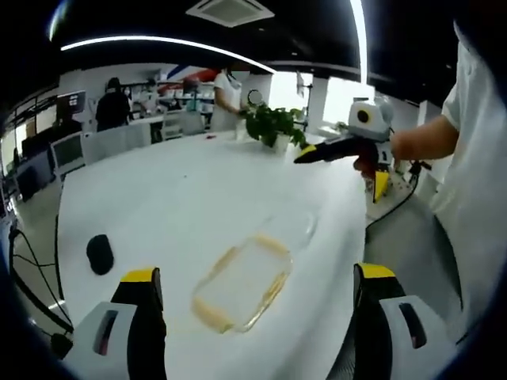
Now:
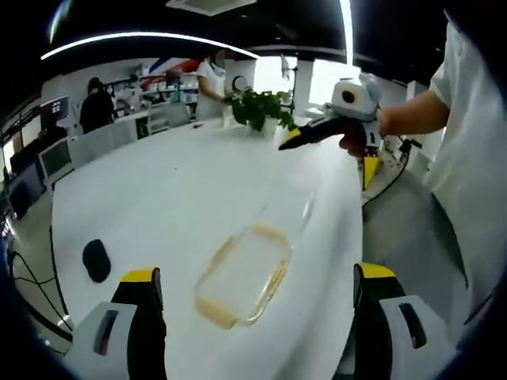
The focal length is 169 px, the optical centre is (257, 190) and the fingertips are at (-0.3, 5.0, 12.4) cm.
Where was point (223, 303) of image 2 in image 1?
[220, 309]
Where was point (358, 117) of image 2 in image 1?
[372, 137]
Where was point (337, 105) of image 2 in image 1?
[353, 125]
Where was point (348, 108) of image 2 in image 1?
[362, 127]
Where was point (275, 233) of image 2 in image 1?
[276, 246]
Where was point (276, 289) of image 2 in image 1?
[273, 300]
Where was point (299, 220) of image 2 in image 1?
[303, 235]
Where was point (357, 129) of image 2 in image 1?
[370, 149]
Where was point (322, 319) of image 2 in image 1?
[319, 330]
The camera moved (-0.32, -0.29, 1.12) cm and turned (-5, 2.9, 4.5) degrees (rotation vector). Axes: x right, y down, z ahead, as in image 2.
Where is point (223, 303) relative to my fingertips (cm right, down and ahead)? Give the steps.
In image 1: (220, 309)
Lens distortion: too large to triangulate
Depth by eye ≈ 20.0 cm
Right of the camera ≈ -4.9 cm
Down from the camera ≈ 16.4 cm
From the fingertips = (right, down, depth) - fingertips = (-4.9, 16.4, 20.0) - (-0.3, 5.0, 12.4) = (-4.6, 11.4, 7.6) cm
Between the fingers? no
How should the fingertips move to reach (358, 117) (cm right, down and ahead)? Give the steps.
In image 1: (372, 137)
Lens distortion: too large to triangulate
Depth by eye ≈ 22.7 cm
Right of the camera ≈ 17.0 cm
Down from the camera ≈ -12.3 cm
From the fingertips = (right, down, depth) - fingertips = (17.0, -12.3, 22.7) - (-0.3, 5.0, 12.4) = (17.3, -17.3, 10.3) cm
Between the fingers? no
